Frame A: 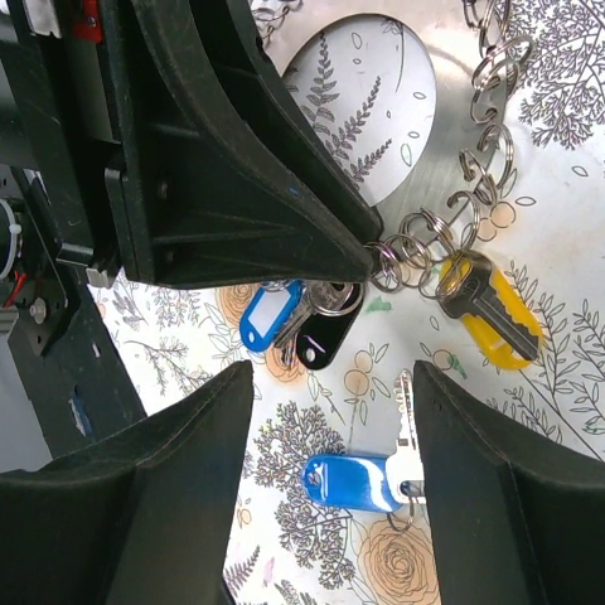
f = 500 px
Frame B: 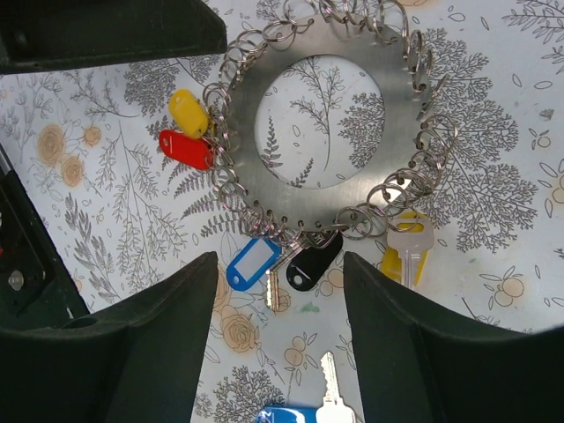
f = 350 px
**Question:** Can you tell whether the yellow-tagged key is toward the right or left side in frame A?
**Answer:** Right.

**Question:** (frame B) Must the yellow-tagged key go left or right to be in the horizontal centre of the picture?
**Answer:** Right.

